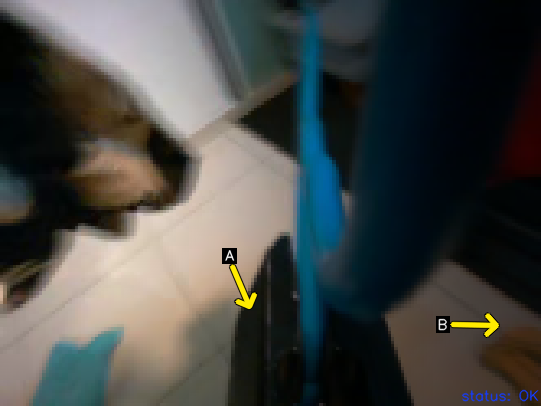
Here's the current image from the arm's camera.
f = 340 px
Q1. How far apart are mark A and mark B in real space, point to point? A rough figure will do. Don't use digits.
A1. Ninety-two centimetres.

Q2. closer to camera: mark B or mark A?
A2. Mark A.

